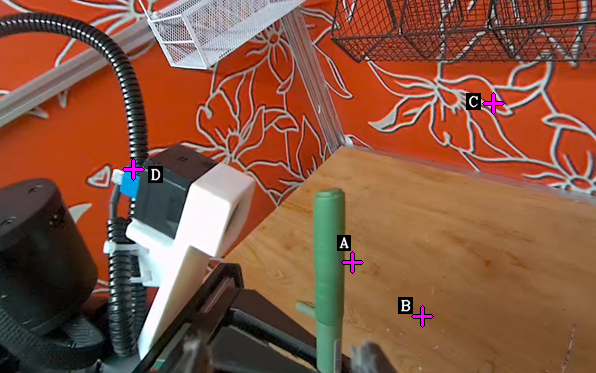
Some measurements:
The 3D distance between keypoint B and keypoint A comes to 15 cm.
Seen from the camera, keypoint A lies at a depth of 68 cm.
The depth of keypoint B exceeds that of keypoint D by 37 cm.
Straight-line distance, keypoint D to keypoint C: 61 cm.
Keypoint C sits 64 cm from the camera.
